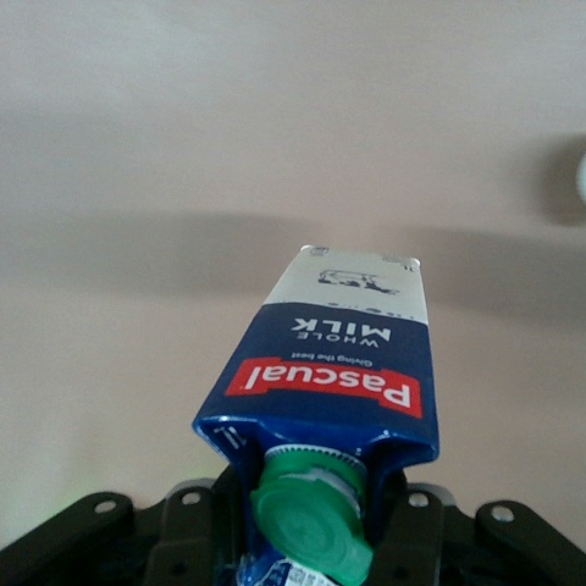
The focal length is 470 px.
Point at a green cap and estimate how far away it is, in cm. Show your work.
Pixel: (307, 499)
Edges: (258, 523), (359, 513)
Size in pixels = sqrt((359 - 258)^2 + (523 - 513)^2) = 101 px
Actual size: about 2.6 cm
Depth = focal length * actual size / size in pixels = 470 * 2.6 / 101 = 12.1 cm
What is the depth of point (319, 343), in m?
0.150
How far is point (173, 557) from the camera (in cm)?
8.7
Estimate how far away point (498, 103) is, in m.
0.415
